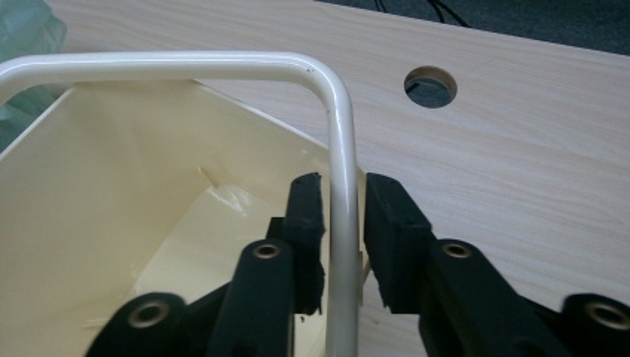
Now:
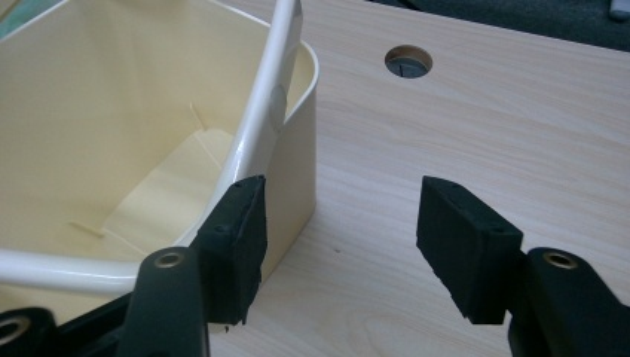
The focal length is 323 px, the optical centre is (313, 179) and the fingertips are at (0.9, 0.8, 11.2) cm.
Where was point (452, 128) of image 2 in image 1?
[485, 167]
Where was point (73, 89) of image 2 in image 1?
[69, 188]
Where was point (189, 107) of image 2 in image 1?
[197, 171]
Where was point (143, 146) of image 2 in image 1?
[152, 219]
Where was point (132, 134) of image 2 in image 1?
[139, 211]
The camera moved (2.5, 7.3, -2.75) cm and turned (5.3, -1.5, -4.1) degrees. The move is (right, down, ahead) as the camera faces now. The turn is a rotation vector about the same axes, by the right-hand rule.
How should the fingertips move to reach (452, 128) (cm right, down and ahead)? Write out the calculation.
In image 1: (485, 167)
Lens distortion: small
Corrected for the turn = (485, 167) rotated by (-5.3, 1.5, 4.1) degrees = (496, 210)
Shift in y = 210 - 128 = 82 px
Pixels from centre = 210 - 179 = 31 px
Depth = (focal length * move down - pixels from centre * move ahead) / shift = (323 * 7.3 - 31 * (-2.75)) / 82 = (2357.9 - (-85.25)) / 82 = 2443.15 / 82 = 29.8 cm
Right of the camera = (x - centre x) * depth / focal length = (452 - 313) * 29.8 / 323 = 12.8 cm
Down from the camera = (y - centre y) * depth / focal length = (128 - 179) * 29.8 / 323 = -4.7 cm
From the fingertips = (right, down, depth) - fingertips = (12.8, -4.7, 29.8) - (0.9, 0.8, 11.2) = (11.9, -5.5, 18.6) cm
Between the fingers? no
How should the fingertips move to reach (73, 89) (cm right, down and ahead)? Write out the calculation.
In image 1: (69, 188)
Lens distortion: small
Corrected for the turn = (69, 188) rotated by (-5.3, 1.5, 4.1) degrees = (80, 201)
Shift in y = 201 - 89 = 112 px
Pixels from centre = 201 - 179 = 22 px
Depth = (focal length * move down - pixels from centre * move ahead) / shift = (323 * 7.3 - 22 * (-2.75)) / 112 = (2357.9 - (-60.5)) / 112 = 2418.4 / 112 = 21.6 cm
Right of the camera ≈ -16.2 cm
Down from the camera ≈ -6.0 cm
From the fingertips = (right, down, depth) - fingertips = (-16.2, -6.0, 21.6) - (0.9, 0.8, 11.2) = (-17.1, -6.8, 10.4) cm
Between the fingers? no
